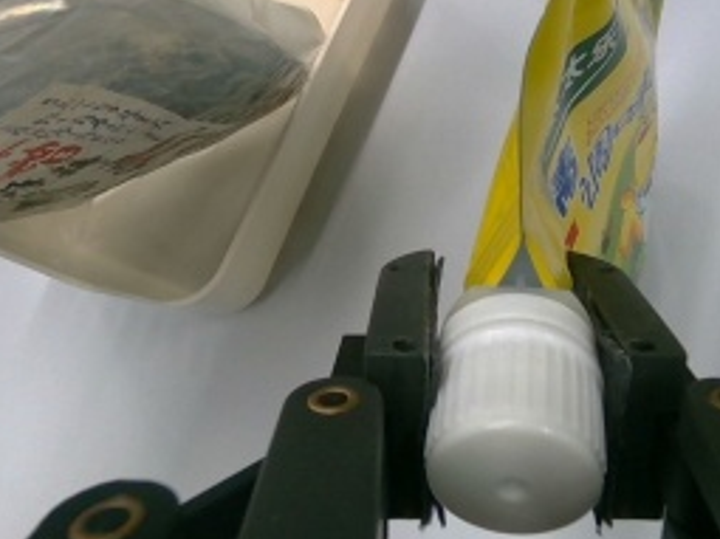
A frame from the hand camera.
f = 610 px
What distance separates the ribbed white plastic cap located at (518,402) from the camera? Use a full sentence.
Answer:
From the viewpoint of this photo, the ribbed white plastic cap located at (518,402) is 7.3 centimetres away.
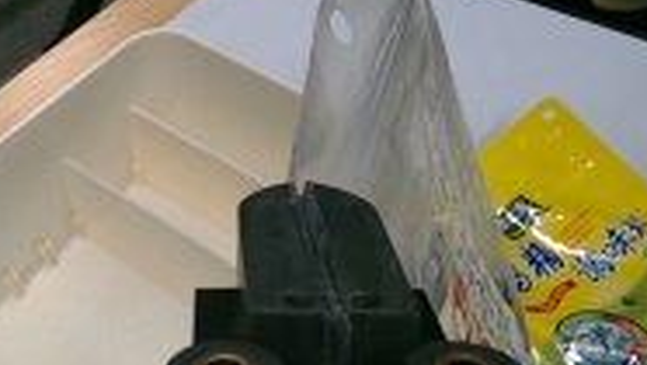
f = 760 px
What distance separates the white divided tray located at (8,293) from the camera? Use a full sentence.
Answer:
From the viewpoint of this photo, the white divided tray located at (8,293) is 37.8 centimetres away.
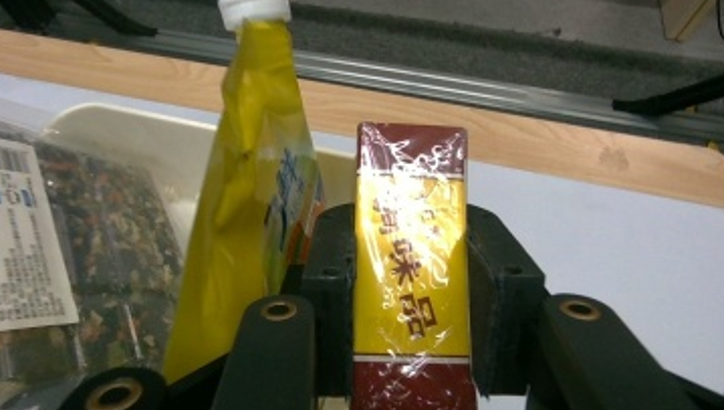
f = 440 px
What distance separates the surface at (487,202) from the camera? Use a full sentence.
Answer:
From the viewpoint of this photo, the surface at (487,202) is 32.9 centimetres away.
